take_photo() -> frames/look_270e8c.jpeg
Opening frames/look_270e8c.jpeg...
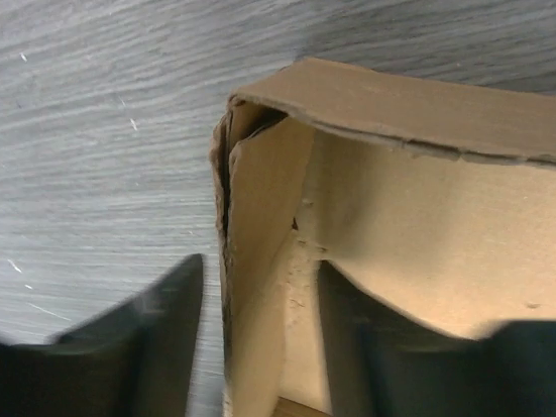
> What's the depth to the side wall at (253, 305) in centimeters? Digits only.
12.1
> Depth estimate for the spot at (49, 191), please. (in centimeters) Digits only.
19.9
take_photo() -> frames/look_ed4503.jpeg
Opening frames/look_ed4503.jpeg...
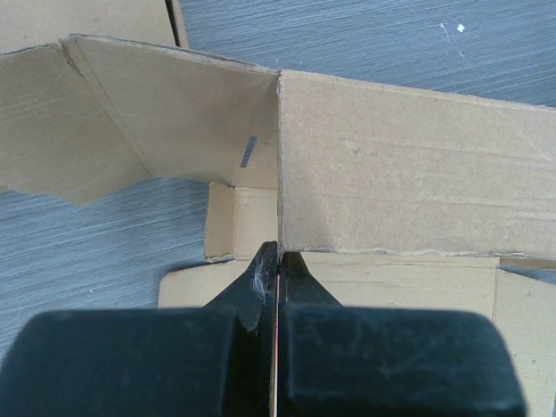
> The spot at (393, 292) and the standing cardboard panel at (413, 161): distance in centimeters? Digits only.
21.7
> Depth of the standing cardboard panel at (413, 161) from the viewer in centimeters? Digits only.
11.0
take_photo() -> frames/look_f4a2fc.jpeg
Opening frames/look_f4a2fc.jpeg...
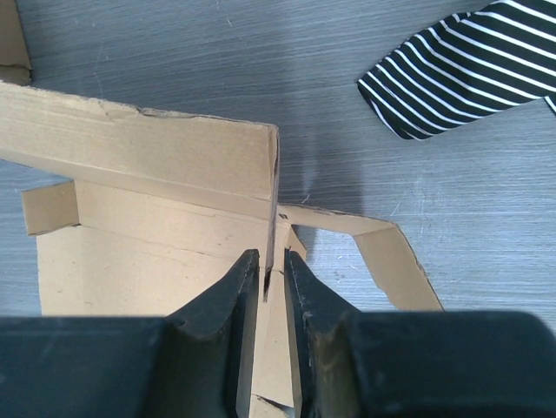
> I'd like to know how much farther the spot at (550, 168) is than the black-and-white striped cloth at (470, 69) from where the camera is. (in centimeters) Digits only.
4.1
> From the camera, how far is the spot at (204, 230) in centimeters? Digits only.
38.5
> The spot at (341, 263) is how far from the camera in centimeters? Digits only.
36.8
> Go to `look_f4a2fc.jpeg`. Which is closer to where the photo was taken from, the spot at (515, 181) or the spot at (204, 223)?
spot at (515, 181)
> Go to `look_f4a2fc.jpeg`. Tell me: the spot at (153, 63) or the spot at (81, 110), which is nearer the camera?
spot at (81, 110)
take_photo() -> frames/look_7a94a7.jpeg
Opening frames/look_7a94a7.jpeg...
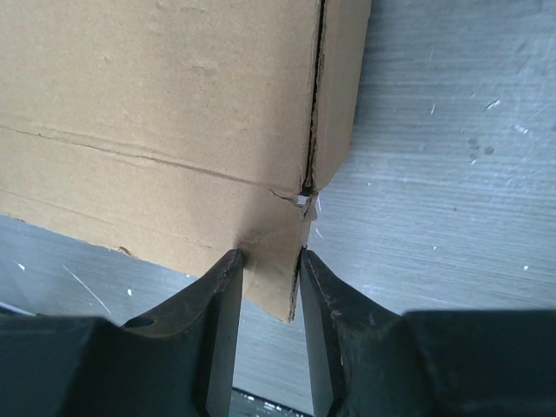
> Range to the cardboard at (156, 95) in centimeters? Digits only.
13.5
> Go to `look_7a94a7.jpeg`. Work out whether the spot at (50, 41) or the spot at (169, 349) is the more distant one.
spot at (50, 41)
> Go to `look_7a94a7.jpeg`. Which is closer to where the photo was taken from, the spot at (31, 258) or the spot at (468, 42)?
spot at (468, 42)
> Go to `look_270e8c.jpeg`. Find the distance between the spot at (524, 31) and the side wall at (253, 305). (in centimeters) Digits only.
10.4
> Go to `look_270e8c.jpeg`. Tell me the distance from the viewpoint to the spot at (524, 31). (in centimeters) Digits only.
10.3
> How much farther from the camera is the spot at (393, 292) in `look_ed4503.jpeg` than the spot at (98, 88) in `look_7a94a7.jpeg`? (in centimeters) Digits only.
15.3
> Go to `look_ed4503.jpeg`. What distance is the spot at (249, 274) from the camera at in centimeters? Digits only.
10.7
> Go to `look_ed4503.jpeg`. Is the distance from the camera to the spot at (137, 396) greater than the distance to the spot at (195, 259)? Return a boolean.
False
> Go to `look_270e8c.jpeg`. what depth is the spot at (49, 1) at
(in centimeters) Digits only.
14.3
